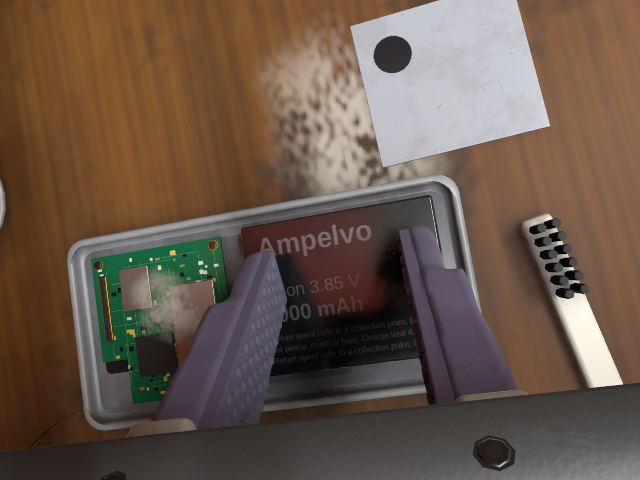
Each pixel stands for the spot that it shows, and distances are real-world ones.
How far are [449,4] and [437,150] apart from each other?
0.179 feet

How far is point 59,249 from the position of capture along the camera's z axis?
188 mm

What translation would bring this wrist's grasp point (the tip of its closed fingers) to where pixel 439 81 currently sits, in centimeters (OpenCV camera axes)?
(3.7, -6.7, 1.4)

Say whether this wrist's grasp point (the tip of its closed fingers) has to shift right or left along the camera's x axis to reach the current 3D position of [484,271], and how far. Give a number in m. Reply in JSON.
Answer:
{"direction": "right", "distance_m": 0.052}

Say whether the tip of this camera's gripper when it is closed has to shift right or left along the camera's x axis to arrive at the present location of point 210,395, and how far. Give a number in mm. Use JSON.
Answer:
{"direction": "left", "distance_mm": 29}

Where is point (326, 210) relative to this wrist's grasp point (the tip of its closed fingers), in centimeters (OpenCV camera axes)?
(-0.4, -2.0, 1.6)

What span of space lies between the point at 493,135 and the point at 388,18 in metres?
0.059

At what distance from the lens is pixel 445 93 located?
0.166m

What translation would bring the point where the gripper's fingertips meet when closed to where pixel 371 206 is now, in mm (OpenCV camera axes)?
(11, -21, 8)

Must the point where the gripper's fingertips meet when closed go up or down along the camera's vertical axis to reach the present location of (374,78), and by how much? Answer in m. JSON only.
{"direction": "up", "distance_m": 0.069}

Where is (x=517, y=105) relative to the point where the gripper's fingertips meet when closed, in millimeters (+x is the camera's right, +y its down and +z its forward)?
(64, -57, 10)

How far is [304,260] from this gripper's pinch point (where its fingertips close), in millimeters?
16

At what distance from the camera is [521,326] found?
0.159 m

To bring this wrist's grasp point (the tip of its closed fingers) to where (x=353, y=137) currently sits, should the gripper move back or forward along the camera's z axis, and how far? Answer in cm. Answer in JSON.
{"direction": "forward", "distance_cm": 1.9}

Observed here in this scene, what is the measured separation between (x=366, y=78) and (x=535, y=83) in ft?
0.197

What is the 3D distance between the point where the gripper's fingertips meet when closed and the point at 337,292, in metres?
0.013

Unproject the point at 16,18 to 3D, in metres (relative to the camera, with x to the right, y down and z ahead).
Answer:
(-0.131, -0.096, 0.197)

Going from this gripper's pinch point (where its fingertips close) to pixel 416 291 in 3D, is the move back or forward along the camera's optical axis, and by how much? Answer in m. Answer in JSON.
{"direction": "back", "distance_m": 0.041}

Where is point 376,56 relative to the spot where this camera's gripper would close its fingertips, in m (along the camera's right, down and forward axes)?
(0.014, -0.078, 0.018)

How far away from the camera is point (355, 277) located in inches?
6.28
